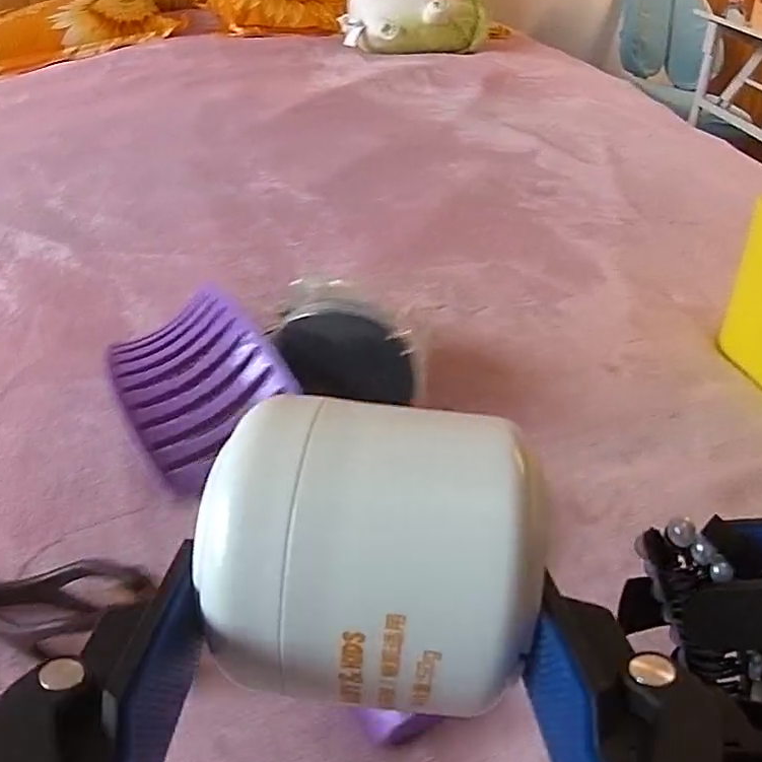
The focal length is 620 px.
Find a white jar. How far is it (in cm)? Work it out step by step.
Position in the image: (369, 550)
Opposite edges: (196, 535), (542, 574)
Size in the image = √((542 - 196)² + (574 - 535)²) = 348 px
Actual size ≈ 5.7 cm
Distance = focal length · actual size / size in the image = 620 · 5.7 / 348 = 10.2 cm
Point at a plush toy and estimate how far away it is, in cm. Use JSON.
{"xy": [431, 10], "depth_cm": 109.4}
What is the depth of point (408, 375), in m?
0.268
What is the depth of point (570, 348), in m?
0.364
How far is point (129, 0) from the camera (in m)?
1.139
